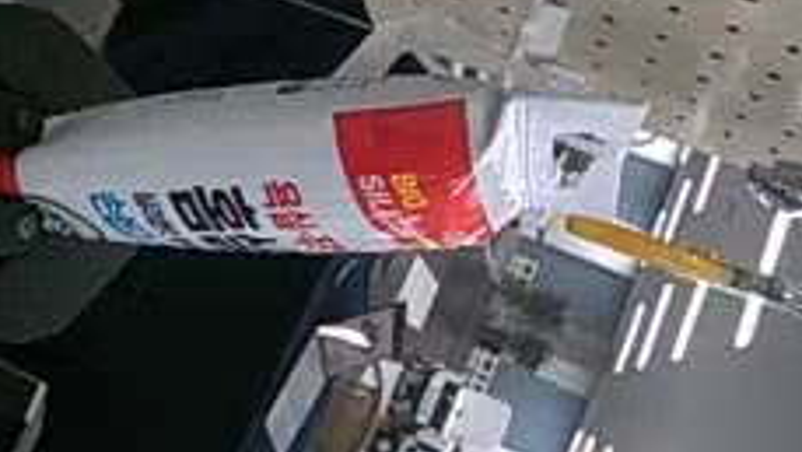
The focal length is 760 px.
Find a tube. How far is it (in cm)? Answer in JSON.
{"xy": [278, 176], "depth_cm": 9.4}
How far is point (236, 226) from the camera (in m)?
0.100
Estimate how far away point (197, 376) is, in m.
1.476
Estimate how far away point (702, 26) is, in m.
0.360
